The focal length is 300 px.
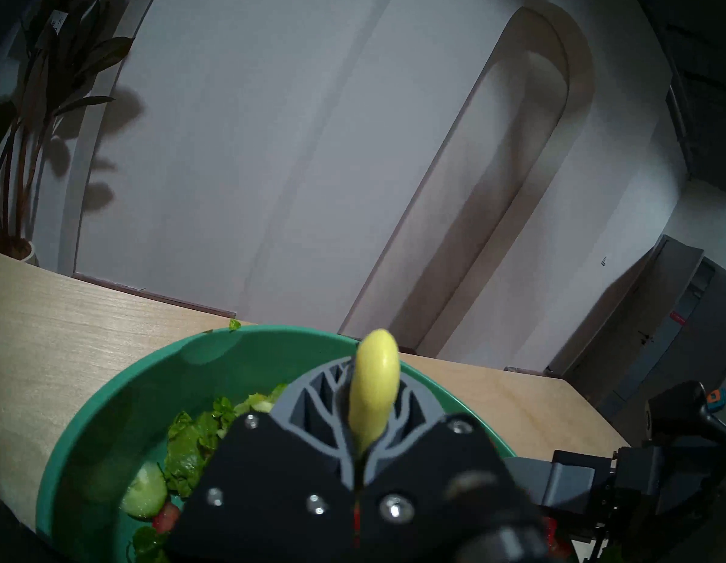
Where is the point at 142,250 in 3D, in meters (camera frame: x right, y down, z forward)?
(-0.993, -0.139, 1.222)

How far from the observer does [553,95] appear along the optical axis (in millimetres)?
1549

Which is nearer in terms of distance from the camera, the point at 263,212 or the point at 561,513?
the point at 561,513

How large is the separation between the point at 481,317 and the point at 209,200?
5.750 ft

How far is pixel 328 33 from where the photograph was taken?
105.1 centimetres

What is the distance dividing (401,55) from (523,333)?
209.9cm

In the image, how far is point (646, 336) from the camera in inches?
103.84

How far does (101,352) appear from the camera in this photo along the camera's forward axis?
0.18 meters

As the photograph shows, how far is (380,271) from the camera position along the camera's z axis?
1726 mm

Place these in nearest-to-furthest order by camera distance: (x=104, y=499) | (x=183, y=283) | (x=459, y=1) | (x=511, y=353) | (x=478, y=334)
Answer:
1. (x=104, y=499)
2. (x=459, y=1)
3. (x=183, y=283)
4. (x=478, y=334)
5. (x=511, y=353)

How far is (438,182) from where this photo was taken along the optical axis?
157.9 centimetres

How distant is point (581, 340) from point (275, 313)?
3.64 m

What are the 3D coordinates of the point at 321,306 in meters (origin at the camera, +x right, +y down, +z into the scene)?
(-0.212, 0.125, 1.483)

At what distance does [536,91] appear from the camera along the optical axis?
4.928 feet

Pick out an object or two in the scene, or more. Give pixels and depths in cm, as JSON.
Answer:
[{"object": "yellow-green utensil", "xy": [376, 383], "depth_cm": 8.3}]

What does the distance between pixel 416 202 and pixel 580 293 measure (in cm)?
229.2

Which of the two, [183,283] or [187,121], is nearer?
[187,121]

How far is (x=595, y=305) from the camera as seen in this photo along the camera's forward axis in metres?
3.00
